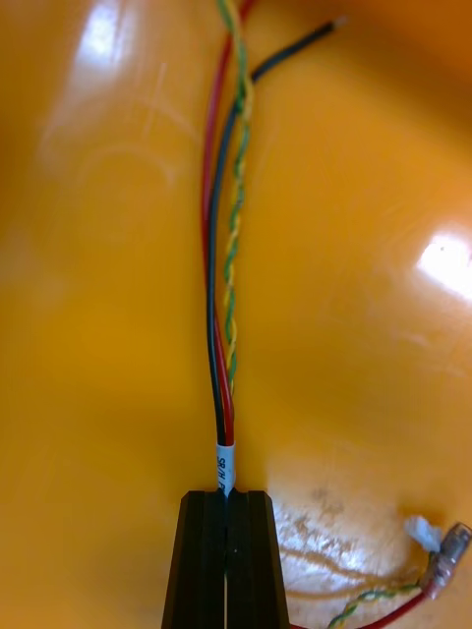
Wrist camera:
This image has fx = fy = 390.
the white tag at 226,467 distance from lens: 9.8 centimetres
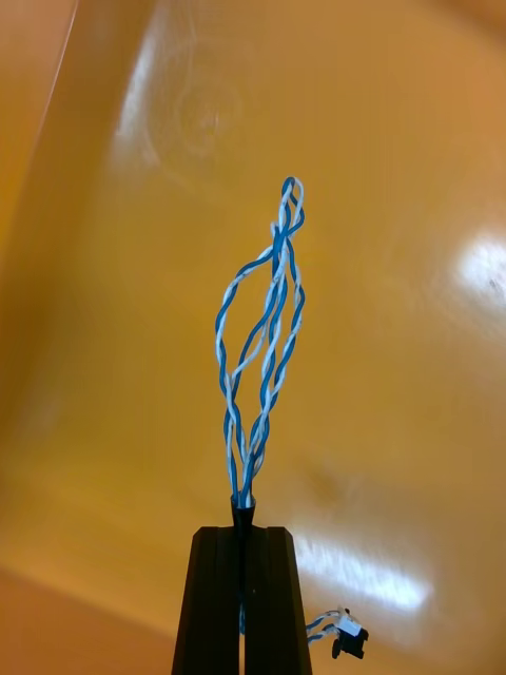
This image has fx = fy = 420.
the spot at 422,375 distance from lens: 15.3 centimetres
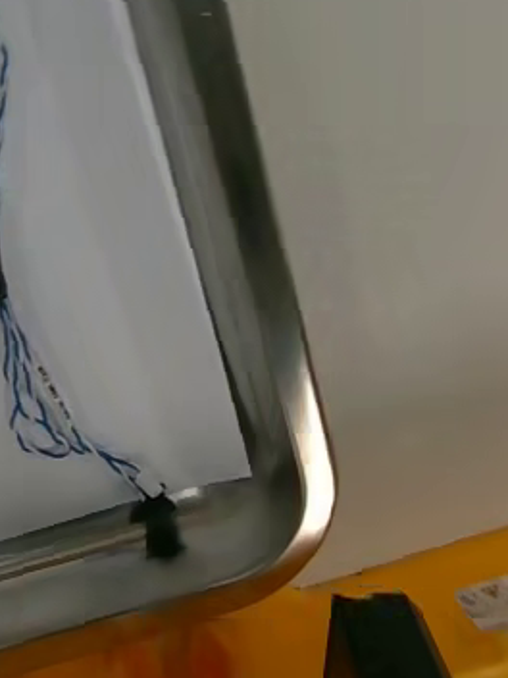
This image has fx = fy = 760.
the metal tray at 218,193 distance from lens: 20.0 centimetres
